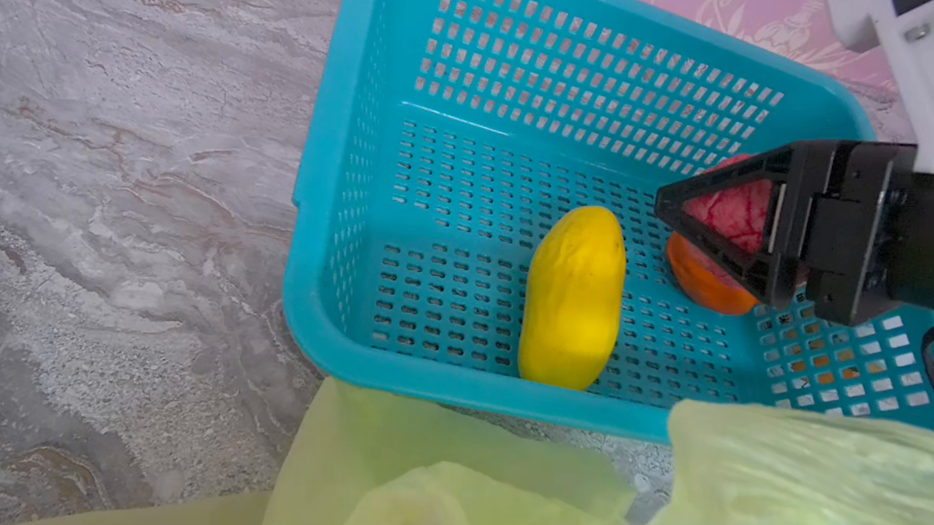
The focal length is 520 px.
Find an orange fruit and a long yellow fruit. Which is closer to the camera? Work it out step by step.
Orange fruit: pixel (711, 288), depth ~ 34.1 cm
Long yellow fruit: pixel (570, 300), depth ~ 29.1 cm
Depths: 29.1 < 34.1
Closer: long yellow fruit
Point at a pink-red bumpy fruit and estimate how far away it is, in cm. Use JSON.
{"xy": [727, 215], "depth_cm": 26.3}
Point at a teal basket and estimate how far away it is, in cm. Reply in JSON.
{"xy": [322, 203], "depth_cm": 20.7}
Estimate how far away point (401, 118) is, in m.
0.374
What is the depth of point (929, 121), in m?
0.203
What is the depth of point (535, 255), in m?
0.325
